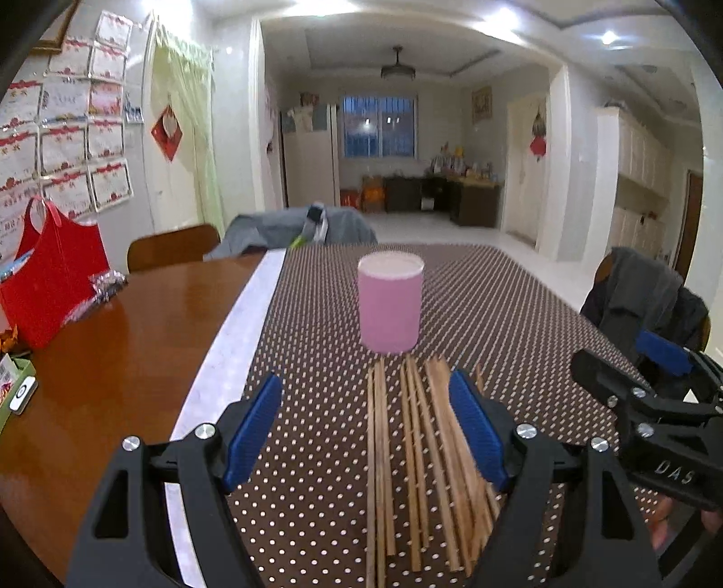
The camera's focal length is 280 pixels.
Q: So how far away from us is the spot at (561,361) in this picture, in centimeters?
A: 29.9 cm
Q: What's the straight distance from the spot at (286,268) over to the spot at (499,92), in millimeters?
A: 4049 mm
